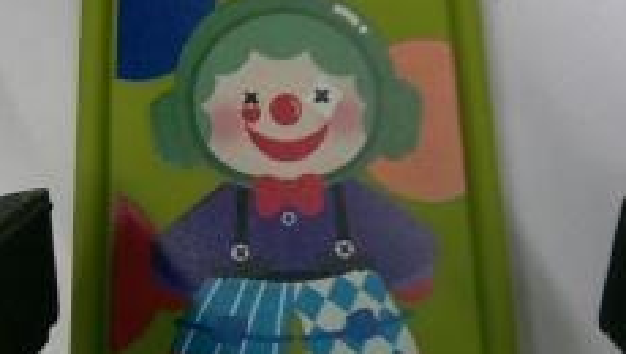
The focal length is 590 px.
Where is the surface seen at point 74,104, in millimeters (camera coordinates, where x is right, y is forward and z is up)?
(-48, 116, 15)

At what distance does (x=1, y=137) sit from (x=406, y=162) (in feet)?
0.26

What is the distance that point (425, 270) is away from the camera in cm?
10.2

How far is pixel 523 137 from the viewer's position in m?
0.12

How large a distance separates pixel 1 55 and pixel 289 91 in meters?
0.06

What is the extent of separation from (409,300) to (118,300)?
5.0cm

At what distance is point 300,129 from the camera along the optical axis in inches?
4.17

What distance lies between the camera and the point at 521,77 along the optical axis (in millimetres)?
121

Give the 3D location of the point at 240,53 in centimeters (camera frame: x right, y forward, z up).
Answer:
(-1.3, 10.8, 2.3)

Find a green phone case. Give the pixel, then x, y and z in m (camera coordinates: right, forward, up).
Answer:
[278,170], at (-0.006, 0.104, 0.001)

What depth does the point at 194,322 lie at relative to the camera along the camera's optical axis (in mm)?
99

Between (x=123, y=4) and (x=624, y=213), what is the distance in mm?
91

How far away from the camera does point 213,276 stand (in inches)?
3.96

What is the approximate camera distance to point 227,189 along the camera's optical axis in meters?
0.10

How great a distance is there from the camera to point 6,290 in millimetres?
70
